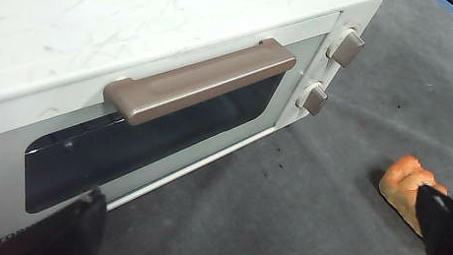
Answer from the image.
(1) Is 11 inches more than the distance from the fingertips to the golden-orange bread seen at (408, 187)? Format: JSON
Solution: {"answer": false}
